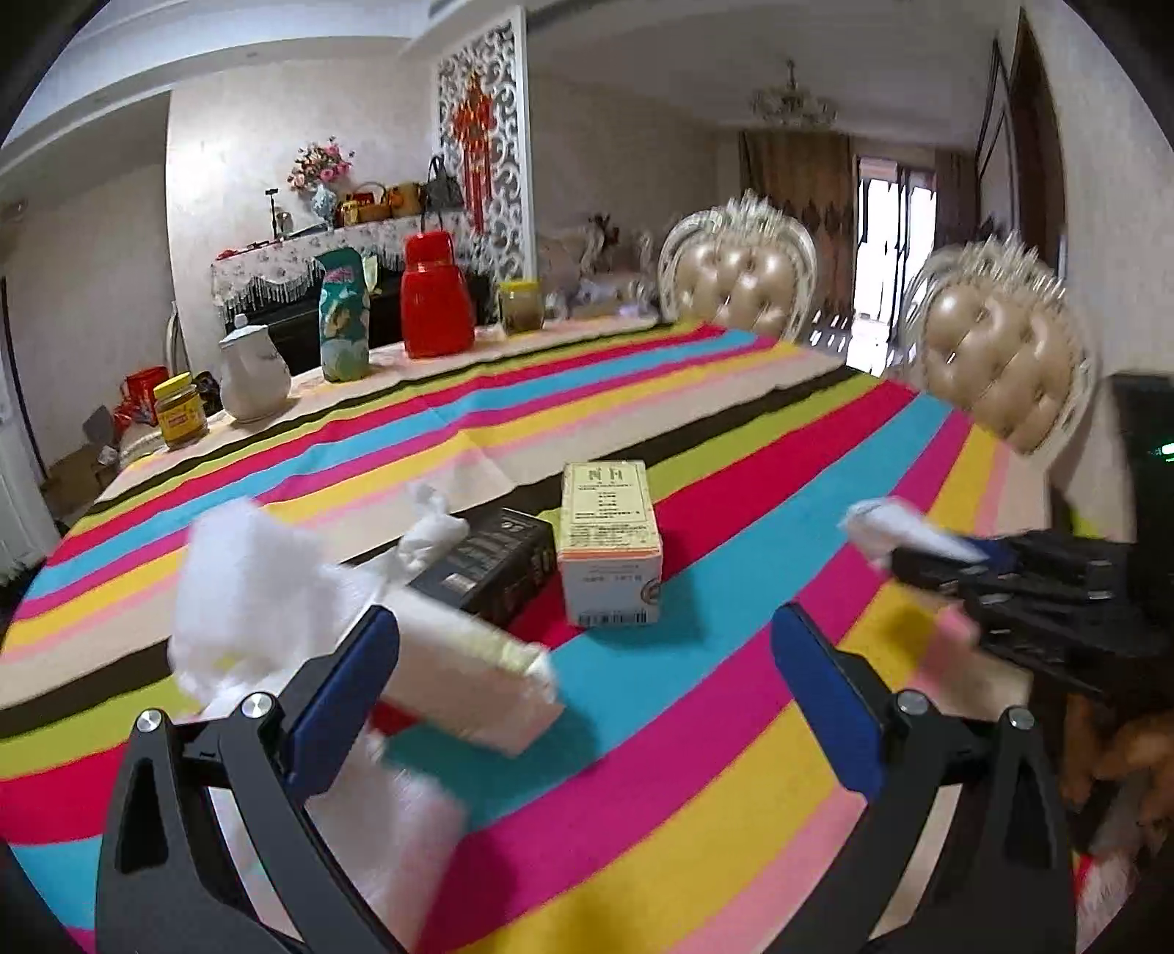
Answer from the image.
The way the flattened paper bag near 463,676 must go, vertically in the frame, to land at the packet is up.
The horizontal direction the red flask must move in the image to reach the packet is right.
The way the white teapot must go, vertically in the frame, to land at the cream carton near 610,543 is down.
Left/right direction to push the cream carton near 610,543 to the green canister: left.
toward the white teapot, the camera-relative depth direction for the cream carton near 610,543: farther
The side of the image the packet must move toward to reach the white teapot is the left.
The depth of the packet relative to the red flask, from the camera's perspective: closer.
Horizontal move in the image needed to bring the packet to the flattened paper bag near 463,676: left.
